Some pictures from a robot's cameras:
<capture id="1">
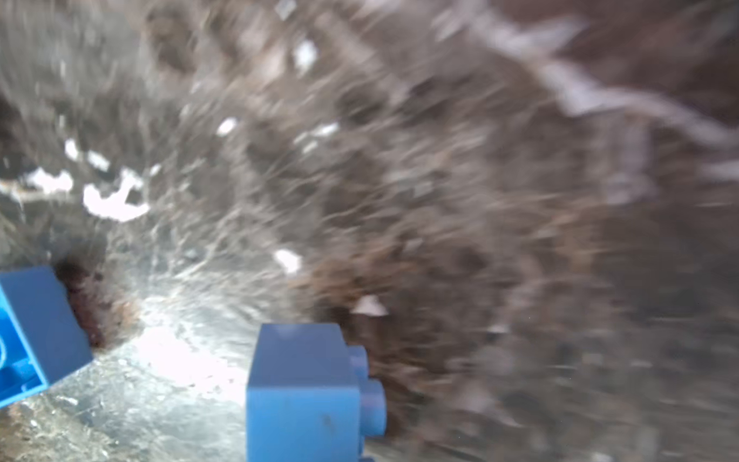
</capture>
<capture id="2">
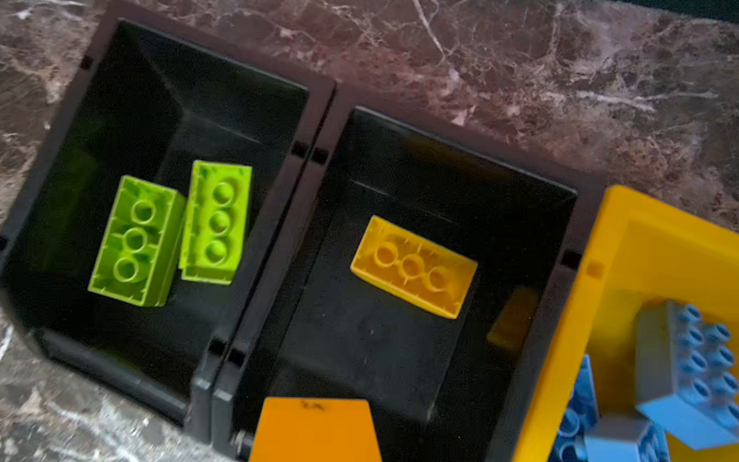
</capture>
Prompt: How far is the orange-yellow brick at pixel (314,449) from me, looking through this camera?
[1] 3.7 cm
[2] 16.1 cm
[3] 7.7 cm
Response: [3] 7.7 cm

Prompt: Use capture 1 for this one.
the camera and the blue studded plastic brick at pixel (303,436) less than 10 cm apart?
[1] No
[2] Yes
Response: [2] Yes

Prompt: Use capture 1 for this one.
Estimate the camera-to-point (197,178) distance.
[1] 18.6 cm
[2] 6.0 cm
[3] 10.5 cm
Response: [3] 10.5 cm

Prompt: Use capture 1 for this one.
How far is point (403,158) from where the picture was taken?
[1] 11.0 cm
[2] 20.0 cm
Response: [1] 11.0 cm

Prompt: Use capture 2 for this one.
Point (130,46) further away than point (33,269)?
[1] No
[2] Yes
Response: [2] Yes

